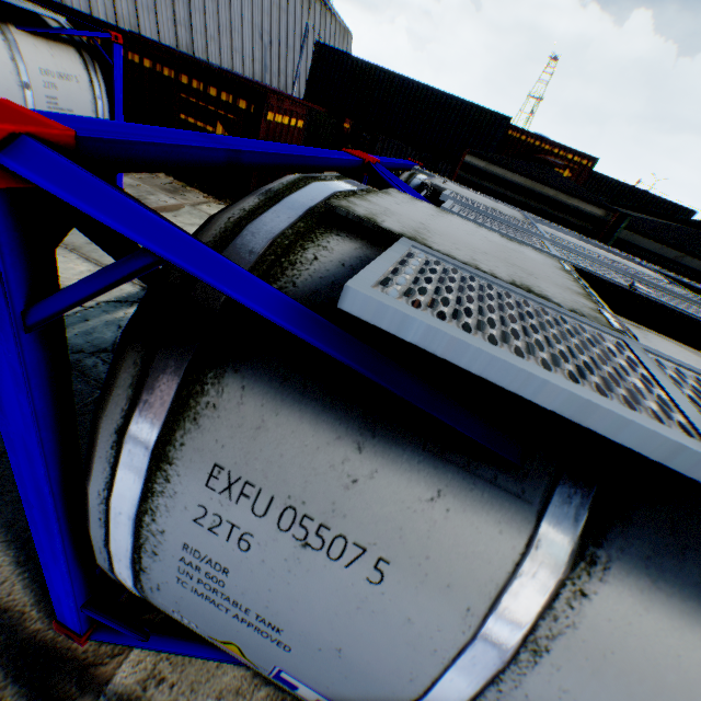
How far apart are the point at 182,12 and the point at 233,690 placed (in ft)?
106

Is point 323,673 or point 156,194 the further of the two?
point 156,194

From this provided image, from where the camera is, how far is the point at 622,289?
2.29m

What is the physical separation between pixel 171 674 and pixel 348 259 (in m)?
2.91

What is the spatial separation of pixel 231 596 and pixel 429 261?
1.45m

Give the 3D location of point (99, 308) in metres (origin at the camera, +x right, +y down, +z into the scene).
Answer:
(-3.53, -0.59, 4.92)

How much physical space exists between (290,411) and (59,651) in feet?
8.61

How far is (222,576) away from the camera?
130cm

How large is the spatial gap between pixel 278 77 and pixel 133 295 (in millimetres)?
37057

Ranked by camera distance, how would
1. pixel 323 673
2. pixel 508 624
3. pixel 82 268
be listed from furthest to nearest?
pixel 82 268 > pixel 323 673 > pixel 508 624

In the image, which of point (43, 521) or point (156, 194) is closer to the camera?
point (43, 521)

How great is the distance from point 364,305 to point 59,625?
3.05 metres

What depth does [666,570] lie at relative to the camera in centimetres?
101

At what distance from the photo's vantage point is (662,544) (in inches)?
40.1

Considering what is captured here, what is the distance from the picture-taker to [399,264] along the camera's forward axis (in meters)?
1.04

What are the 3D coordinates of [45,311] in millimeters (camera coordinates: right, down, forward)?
(-837, -107, 962)

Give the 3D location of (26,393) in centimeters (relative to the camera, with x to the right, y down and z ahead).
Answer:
(-102, 14, 111)

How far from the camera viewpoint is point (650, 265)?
5012mm

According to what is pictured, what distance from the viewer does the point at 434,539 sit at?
108 centimetres

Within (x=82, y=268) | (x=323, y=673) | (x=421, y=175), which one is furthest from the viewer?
(x=82, y=268)

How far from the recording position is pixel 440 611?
1.09 m

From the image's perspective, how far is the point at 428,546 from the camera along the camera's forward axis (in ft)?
3.55

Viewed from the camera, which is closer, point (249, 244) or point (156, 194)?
point (249, 244)
